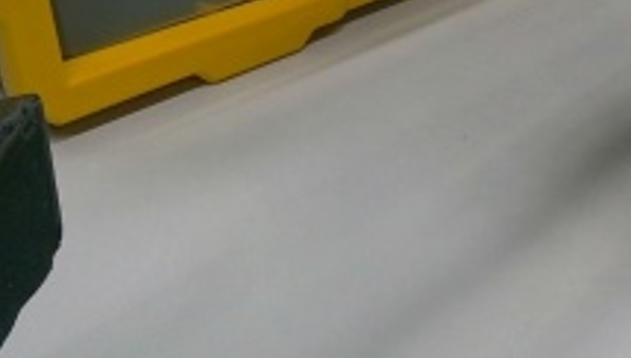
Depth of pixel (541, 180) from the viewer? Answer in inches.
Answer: 9.2 in
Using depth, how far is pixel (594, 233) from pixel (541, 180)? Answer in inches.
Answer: 1.1 in
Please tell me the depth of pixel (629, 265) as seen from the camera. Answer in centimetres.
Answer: 20.1 cm
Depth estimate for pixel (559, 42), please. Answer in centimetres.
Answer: 31.9 cm
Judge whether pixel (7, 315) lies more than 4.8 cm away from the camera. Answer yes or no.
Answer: Yes
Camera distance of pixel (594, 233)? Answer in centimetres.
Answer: 21.2 cm
